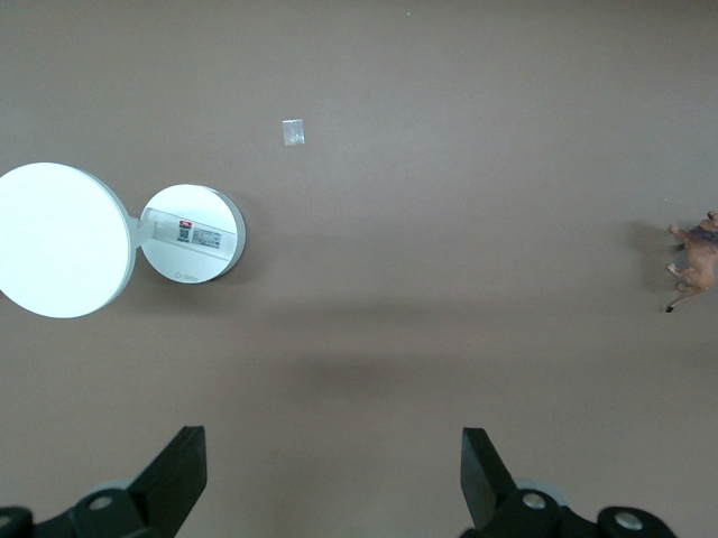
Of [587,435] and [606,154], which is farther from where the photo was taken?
[587,435]

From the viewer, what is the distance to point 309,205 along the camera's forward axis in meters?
0.54

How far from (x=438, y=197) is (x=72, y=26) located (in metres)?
0.48

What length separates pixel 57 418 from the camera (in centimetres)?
57.7

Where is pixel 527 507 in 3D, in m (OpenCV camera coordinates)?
(0.039, 0.055, 0.102)

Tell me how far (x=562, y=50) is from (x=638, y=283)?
0.997 ft

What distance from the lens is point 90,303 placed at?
327 mm

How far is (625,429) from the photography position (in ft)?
1.90

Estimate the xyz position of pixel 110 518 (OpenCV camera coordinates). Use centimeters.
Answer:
(-5.7, 5.5, 9.7)

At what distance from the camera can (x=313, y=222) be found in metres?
0.54

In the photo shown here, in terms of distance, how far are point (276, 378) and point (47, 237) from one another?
0.32m

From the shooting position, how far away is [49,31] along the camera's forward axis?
0.51 meters

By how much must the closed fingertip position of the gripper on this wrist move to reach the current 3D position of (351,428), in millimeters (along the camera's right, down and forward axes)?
(-4, 145, 415)

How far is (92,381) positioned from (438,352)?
1.500 ft

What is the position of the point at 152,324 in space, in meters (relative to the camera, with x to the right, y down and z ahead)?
(-0.272, 0.066, 0.560)

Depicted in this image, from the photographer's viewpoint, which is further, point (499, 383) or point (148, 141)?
point (499, 383)

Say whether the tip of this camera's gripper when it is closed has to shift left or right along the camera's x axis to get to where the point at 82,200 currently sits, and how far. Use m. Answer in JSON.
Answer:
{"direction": "left", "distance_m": 0.194}

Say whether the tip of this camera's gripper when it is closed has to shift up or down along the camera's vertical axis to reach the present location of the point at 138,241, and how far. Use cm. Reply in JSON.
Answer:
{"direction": "up", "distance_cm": 9.6}

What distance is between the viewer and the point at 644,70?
0.52m

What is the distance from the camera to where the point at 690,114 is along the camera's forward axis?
1.722ft

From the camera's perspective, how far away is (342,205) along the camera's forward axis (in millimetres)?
540

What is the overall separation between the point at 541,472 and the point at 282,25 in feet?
2.17

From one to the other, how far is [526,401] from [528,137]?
34.0 cm

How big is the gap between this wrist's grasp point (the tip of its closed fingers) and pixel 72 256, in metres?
0.27
